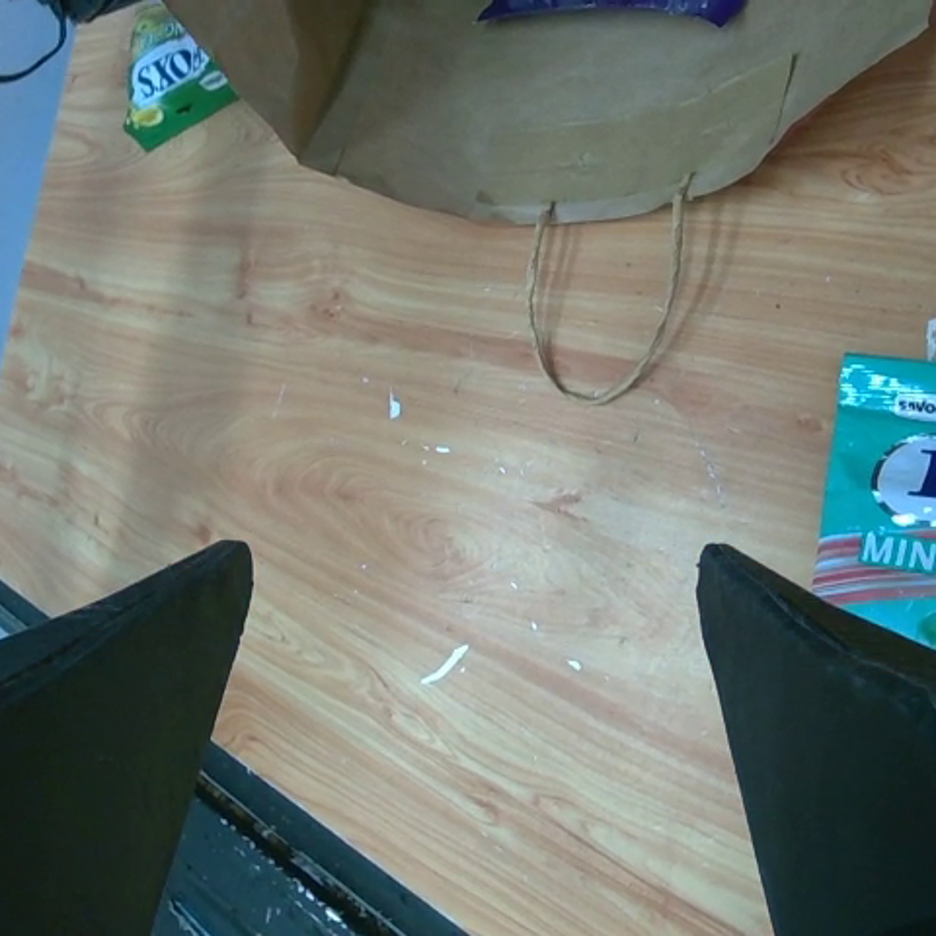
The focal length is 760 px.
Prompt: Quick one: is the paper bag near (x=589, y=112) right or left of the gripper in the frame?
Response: right

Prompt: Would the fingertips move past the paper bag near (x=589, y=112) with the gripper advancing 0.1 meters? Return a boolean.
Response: false

